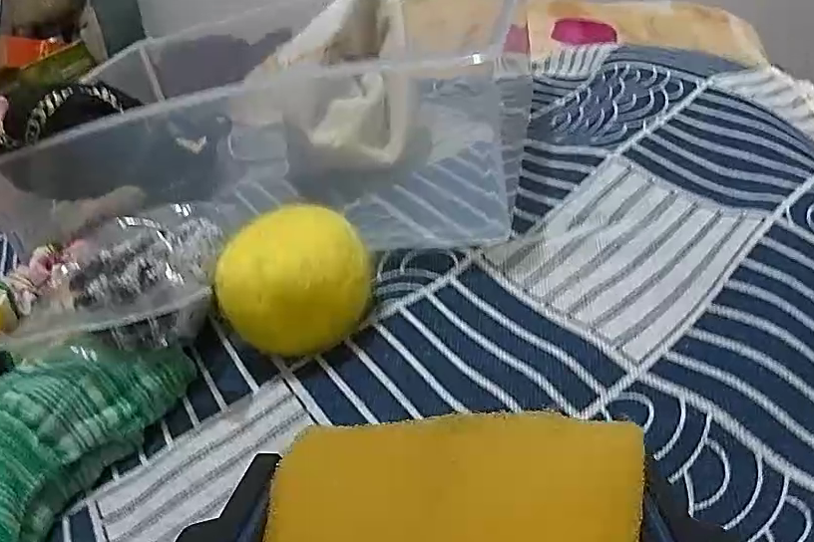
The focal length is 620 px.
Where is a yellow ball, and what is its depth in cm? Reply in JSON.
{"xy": [293, 280], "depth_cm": 16.8}
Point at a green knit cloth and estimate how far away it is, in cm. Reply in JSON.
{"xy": [32, 441], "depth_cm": 14.6}
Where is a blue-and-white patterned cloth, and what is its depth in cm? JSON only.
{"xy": [703, 280], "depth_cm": 17.7}
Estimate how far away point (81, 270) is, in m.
0.174
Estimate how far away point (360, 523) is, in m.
0.096
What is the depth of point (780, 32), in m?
1.346
